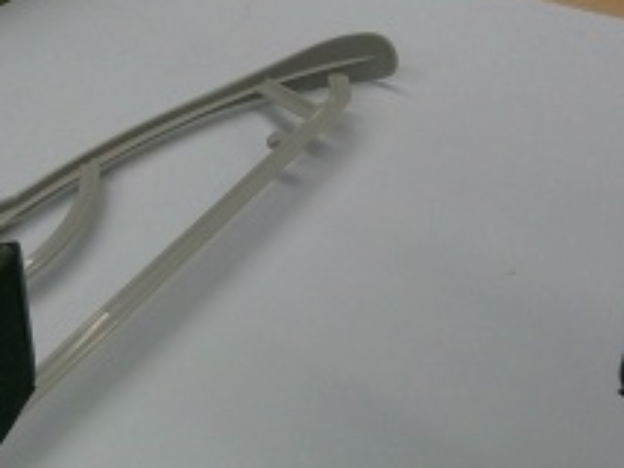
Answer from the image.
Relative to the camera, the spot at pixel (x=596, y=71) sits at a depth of 35.5 cm.
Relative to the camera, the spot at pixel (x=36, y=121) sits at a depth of 34.8 cm.
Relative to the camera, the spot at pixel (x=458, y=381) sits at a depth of 22.8 cm.
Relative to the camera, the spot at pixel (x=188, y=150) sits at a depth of 32.4 cm.
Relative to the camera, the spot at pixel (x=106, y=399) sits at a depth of 22.7 cm.
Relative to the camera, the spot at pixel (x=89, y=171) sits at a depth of 30.2 cm.
